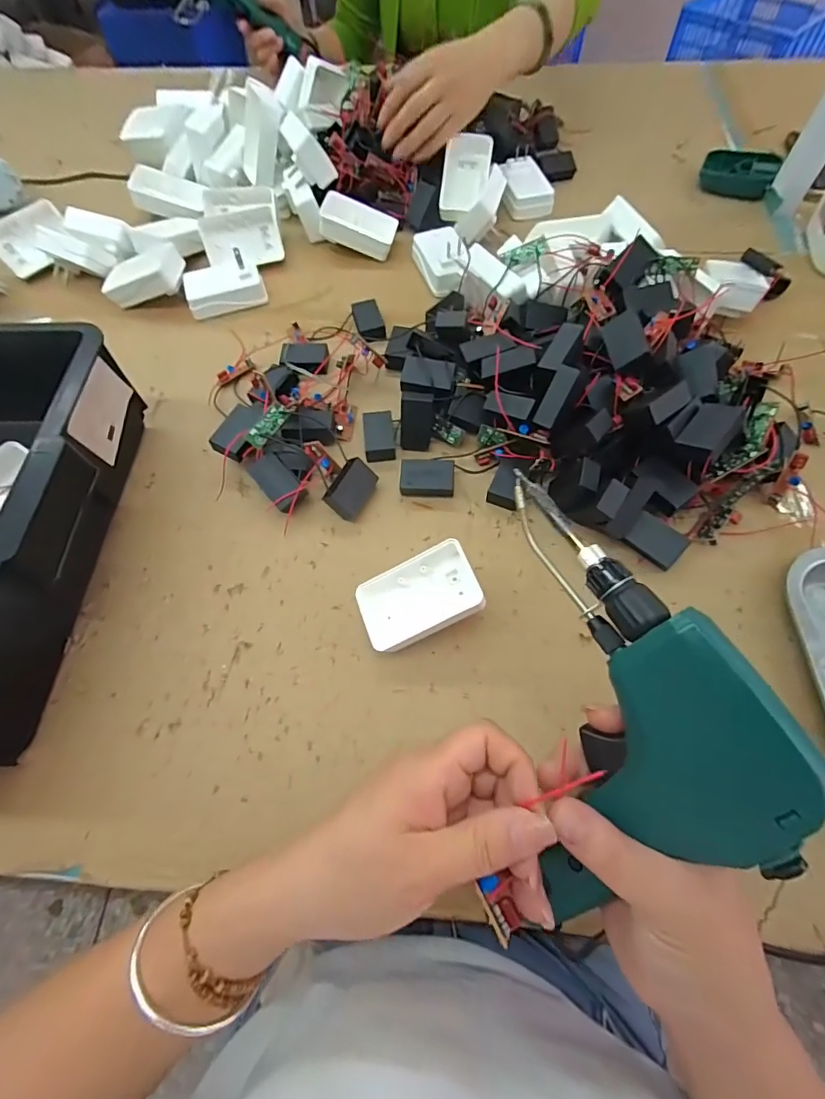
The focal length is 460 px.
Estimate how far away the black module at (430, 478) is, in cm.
41.0
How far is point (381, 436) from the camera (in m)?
0.423
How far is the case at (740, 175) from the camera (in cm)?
60.3
